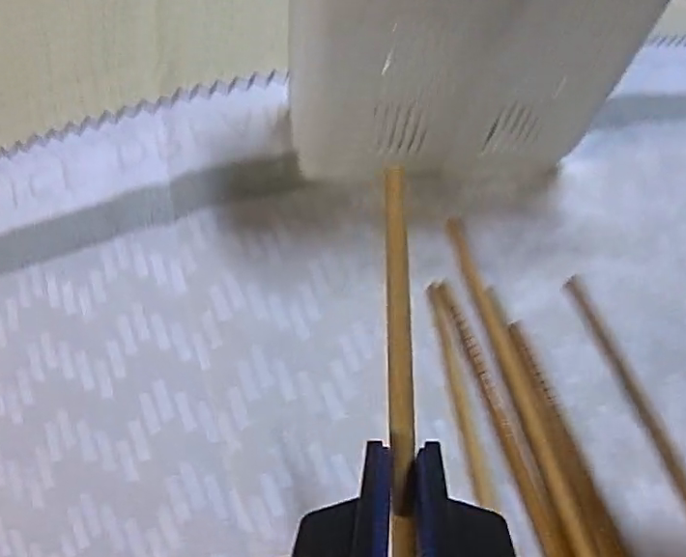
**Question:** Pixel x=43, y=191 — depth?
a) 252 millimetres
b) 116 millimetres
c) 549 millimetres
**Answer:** a

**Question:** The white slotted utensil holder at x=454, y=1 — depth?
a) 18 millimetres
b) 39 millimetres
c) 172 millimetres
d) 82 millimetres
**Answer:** c

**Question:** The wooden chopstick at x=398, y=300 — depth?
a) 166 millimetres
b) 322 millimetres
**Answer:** a

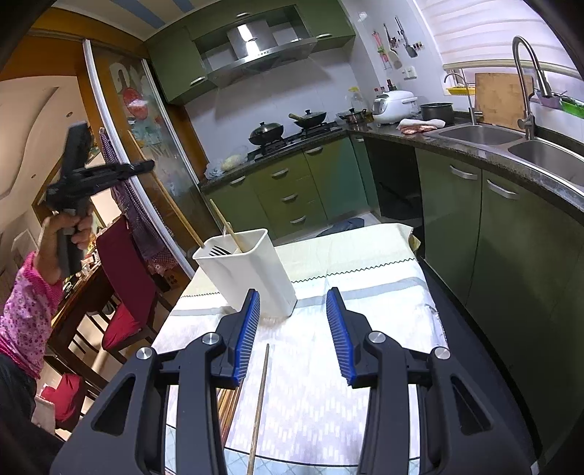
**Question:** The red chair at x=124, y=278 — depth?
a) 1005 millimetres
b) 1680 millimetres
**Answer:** a

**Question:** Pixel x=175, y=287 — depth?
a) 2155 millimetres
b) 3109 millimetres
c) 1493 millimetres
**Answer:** a

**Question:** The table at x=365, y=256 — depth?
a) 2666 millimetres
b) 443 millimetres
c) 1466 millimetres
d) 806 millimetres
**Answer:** b

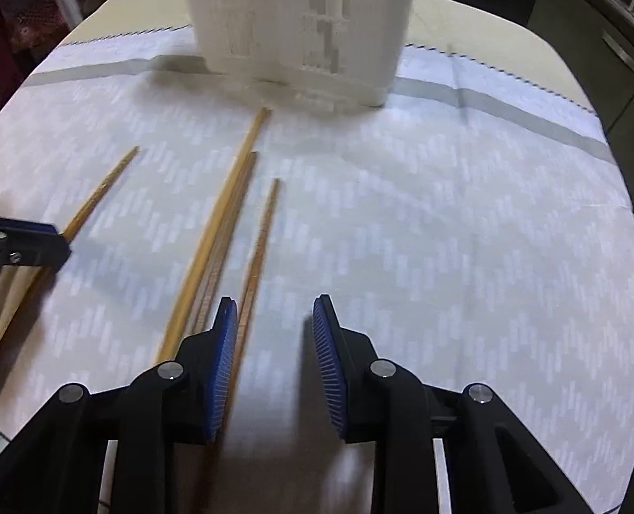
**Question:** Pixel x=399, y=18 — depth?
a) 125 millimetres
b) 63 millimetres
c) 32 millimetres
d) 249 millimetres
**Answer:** a

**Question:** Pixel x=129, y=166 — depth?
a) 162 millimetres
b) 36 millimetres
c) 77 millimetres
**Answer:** a

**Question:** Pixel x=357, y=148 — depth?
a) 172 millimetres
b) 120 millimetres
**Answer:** a

